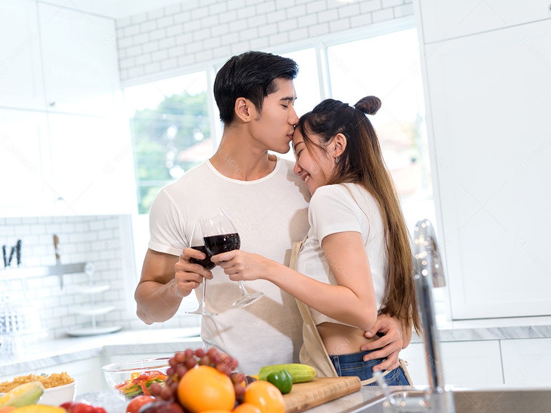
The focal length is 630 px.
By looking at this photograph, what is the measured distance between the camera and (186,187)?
206 centimetres

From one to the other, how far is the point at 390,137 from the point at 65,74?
6.83 feet

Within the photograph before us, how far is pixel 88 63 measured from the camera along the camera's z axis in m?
4.21

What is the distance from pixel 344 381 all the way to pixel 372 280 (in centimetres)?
34

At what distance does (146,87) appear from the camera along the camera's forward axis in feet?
14.9

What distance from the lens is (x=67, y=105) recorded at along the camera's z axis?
401cm

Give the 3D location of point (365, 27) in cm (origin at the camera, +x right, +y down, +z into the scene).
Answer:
(53, -106, 373)

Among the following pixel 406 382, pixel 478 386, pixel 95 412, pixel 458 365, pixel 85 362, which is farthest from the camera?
pixel 85 362

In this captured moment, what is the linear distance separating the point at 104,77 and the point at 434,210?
240 cm

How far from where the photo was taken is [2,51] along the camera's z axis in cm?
364

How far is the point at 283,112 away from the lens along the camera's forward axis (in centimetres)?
201

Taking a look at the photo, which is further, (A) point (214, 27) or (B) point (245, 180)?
(A) point (214, 27)

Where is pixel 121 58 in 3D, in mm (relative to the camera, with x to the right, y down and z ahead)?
(-1104, -1058, 4521)

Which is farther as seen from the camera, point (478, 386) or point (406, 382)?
point (406, 382)

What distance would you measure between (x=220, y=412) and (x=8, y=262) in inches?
130

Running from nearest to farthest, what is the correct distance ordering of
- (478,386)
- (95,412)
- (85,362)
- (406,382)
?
(95,412) → (478,386) → (406,382) → (85,362)

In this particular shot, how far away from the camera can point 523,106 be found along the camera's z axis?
3065 millimetres

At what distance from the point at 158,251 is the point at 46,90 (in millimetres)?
2311

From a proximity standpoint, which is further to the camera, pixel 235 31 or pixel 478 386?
pixel 235 31

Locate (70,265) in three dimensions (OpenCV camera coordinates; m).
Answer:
(-1.43, 0.42, 4.42)

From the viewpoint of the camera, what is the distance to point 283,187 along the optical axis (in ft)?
6.93

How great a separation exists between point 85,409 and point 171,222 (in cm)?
92

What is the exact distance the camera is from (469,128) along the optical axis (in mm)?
3163
